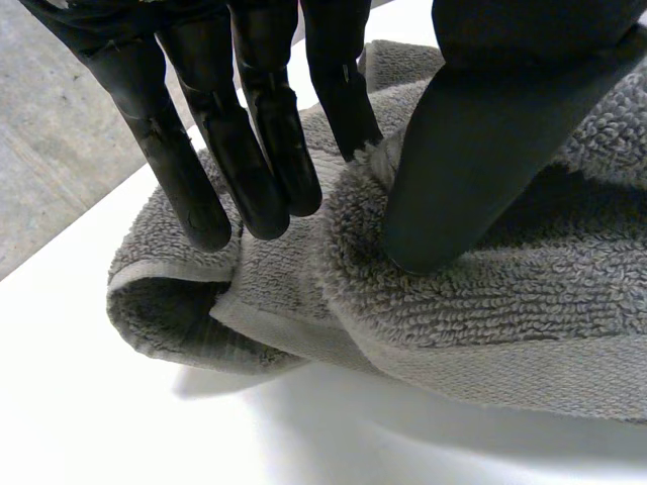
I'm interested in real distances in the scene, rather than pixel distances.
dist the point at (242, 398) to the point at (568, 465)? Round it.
About 21 centimeters.
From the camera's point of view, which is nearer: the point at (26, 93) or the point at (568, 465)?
The point at (568, 465).
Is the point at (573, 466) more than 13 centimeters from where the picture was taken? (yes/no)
Yes.
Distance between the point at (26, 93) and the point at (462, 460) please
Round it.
About 73 centimeters.
